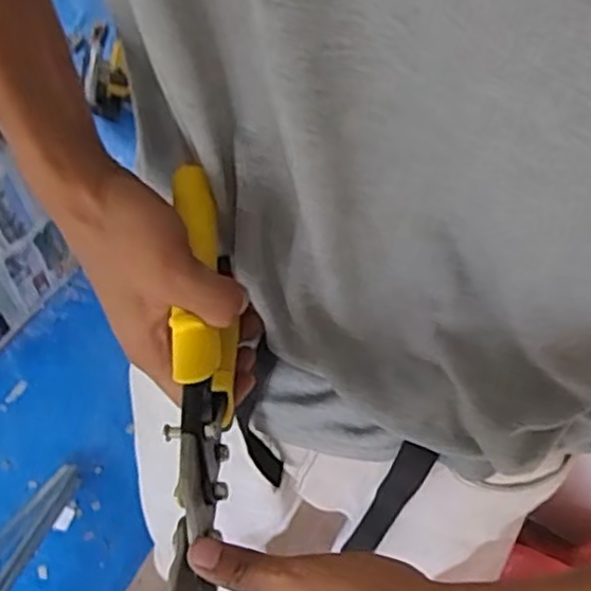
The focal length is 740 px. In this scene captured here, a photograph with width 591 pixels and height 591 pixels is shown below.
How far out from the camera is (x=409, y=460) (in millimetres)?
442

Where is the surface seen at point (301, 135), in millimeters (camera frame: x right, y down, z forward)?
(2, -59, 310)

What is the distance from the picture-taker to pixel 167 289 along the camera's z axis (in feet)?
1.144

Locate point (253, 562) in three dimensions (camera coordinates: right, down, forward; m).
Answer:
(-0.019, 0.120, 0.313)

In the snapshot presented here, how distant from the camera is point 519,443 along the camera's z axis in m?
0.399

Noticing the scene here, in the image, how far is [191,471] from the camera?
1.095 ft

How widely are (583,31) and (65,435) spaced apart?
2339mm

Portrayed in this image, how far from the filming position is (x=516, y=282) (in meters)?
0.339

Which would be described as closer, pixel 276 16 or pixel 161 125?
pixel 276 16

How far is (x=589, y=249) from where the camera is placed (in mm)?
297

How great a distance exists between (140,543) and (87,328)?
2.769 ft

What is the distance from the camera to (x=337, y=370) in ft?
1.330

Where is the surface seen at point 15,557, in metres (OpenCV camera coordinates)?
(-0.764, 0.714, 1.908)

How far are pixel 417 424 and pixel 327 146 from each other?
16.6 cm

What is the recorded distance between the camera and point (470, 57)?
0.261m

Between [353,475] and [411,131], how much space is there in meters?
0.265

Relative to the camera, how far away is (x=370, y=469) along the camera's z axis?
1.588 feet

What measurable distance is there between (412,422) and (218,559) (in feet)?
0.468

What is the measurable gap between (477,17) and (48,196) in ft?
0.689
